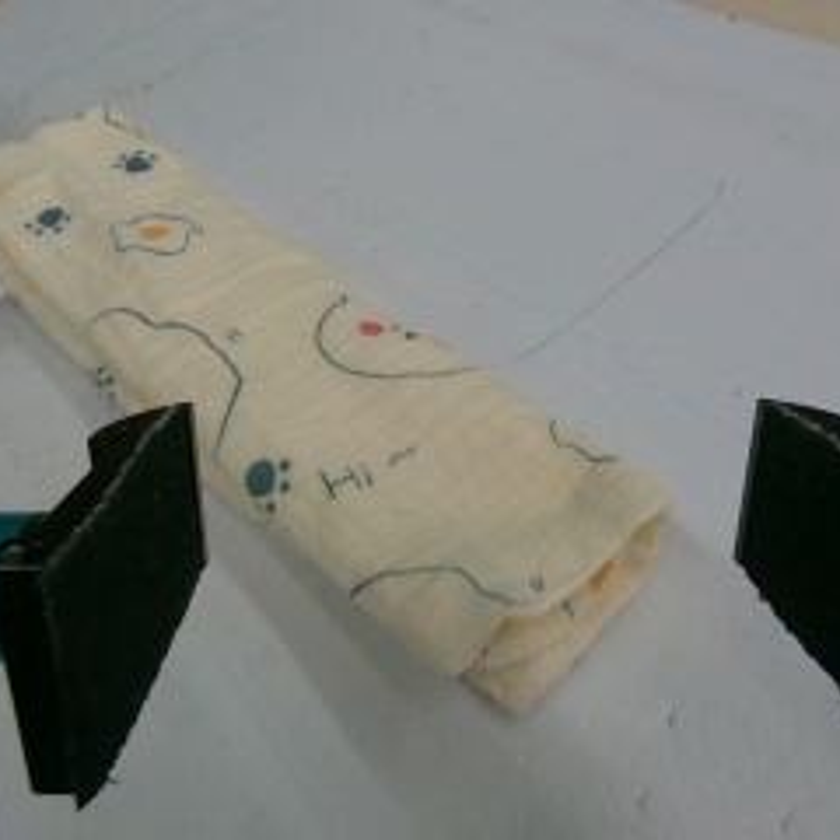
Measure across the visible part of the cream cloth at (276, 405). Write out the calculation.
Actual size ≈ 7.4 cm
Edge pixels: (218, 491), (353, 294)
Apparent size = √((353 - 218)² + (491 - 294)²) = 239 px
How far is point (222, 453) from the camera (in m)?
0.208
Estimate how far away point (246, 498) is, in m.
0.204
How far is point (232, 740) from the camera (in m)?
0.181
